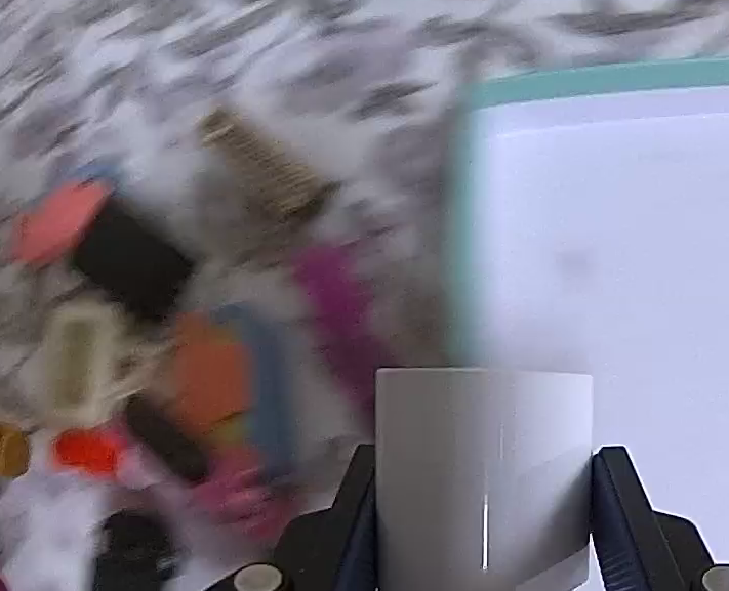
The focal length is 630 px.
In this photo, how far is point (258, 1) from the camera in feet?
1.089

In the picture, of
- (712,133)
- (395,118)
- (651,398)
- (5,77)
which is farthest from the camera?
(5,77)

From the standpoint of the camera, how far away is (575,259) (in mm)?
213

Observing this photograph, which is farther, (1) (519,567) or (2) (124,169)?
(2) (124,169)

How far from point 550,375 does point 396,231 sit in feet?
0.509

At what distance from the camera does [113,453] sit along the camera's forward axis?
0.750ft

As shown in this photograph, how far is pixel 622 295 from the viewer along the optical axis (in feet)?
0.664

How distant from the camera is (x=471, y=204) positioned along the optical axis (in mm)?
207

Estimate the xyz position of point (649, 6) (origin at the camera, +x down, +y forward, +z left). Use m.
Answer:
(-0.134, 0.245, -0.124)

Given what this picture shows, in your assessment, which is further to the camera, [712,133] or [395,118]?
[395,118]

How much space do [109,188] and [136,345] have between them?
0.278 ft

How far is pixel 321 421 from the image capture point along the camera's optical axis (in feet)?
0.752

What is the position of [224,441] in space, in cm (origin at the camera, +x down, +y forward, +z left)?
(5.1, 21.6, 5.1)

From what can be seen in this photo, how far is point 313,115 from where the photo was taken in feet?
0.933

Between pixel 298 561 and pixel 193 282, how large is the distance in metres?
0.202

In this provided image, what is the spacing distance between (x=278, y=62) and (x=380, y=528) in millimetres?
264

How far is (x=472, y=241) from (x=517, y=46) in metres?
0.113

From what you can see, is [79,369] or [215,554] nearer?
[215,554]

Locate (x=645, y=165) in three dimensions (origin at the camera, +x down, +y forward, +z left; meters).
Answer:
(-0.049, 0.216, -0.104)

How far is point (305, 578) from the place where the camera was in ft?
0.271

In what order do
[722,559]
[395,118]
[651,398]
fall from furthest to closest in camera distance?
[395,118] > [651,398] > [722,559]

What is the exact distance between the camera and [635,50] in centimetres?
24.0

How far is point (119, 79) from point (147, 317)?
0.180m
